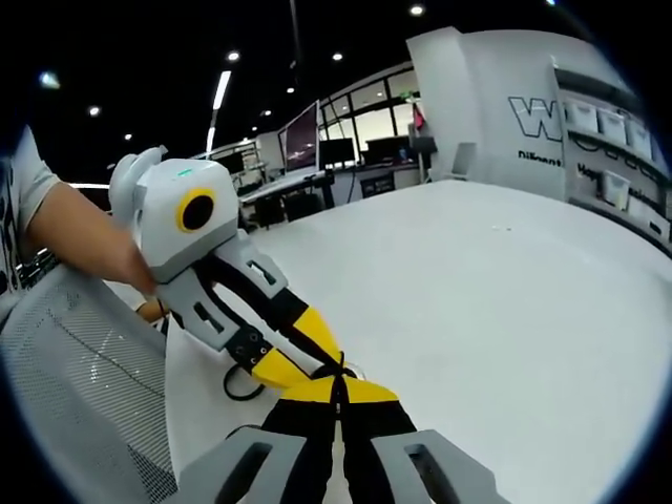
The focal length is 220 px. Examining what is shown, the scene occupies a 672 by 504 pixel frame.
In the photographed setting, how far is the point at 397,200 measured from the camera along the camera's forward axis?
603mm

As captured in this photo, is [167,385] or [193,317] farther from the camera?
[167,385]

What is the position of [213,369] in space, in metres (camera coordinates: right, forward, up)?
(-0.125, 0.181, -0.102)

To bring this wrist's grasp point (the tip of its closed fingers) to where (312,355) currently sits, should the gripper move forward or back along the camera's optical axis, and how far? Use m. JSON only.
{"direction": "forward", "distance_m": 0.024}

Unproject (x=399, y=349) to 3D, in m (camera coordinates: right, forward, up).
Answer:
(0.051, 0.174, -0.069)

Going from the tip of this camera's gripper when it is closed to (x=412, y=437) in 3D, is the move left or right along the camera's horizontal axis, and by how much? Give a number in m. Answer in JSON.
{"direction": "right", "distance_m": 0.019}

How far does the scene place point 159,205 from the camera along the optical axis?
8.8cm

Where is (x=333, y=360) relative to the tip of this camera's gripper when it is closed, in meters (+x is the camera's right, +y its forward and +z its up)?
(-0.008, 0.016, -0.001)

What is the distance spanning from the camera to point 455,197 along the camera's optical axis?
1.791 ft

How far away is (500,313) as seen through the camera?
0.17 meters

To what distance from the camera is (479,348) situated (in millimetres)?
151

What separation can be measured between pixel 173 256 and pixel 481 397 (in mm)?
222

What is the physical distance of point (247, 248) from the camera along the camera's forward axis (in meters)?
0.16

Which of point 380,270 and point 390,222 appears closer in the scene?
point 380,270

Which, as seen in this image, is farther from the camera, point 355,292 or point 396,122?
point 396,122

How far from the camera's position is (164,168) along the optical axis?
3.94 inches

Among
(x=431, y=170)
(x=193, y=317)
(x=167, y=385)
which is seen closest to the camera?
(x=193, y=317)

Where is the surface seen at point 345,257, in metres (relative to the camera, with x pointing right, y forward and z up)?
(0.011, 0.337, 0.014)

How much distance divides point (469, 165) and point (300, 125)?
1641 mm

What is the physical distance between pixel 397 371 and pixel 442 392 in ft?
0.13

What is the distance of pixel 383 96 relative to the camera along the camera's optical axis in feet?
8.66

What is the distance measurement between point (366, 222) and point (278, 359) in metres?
0.39

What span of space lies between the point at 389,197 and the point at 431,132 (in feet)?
6.15

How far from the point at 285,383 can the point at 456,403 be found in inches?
4.54

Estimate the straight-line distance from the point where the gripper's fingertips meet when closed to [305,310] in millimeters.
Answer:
48

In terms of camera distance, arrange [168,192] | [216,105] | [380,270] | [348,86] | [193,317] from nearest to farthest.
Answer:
[168,192], [193,317], [380,270], [216,105], [348,86]

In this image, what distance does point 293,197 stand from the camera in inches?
85.19
